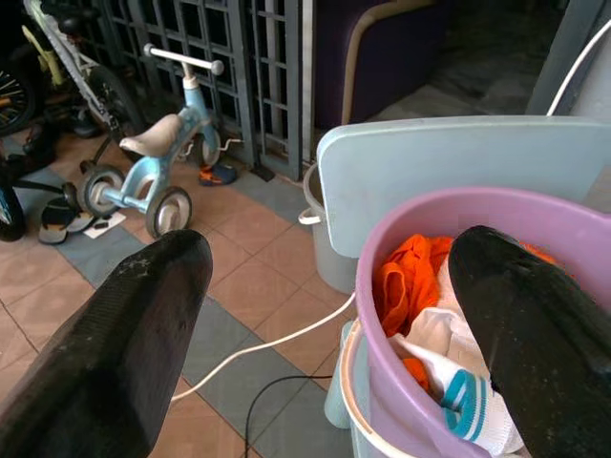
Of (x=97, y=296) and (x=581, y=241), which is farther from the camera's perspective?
(x=581, y=241)

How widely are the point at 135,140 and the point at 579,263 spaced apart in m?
1.119

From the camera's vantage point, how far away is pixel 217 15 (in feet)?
4.074

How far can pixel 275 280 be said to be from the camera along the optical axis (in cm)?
109.7

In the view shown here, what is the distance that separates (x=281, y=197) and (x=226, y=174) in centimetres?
22.7

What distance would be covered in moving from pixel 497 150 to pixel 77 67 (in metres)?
1.497

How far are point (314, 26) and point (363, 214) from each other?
939 millimetres

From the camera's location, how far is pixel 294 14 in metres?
1.108

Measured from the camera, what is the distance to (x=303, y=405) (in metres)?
0.864

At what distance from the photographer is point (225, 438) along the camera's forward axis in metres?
0.819

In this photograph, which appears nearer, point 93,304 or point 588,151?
point 93,304

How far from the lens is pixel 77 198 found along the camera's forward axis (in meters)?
1.194

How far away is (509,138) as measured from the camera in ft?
1.554

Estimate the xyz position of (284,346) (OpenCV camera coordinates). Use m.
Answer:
(-0.058, 0.294, 0.959)

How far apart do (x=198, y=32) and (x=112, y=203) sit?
25.75 inches

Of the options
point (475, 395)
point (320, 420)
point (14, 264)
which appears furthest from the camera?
point (14, 264)

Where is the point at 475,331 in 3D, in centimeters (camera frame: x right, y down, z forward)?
(3.9, 2.4, 9.0)

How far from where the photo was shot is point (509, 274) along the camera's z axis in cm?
7.5

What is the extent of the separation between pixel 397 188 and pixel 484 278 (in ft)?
1.369

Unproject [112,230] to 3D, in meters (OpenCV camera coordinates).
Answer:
(-0.620, 0.008, 1.229)

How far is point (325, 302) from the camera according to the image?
1.046 metres

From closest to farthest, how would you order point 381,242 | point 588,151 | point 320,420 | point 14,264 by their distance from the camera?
point 381,242 < point 588,151 < point 320,420 < point 14,264

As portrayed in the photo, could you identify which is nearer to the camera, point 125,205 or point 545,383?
point 545,383
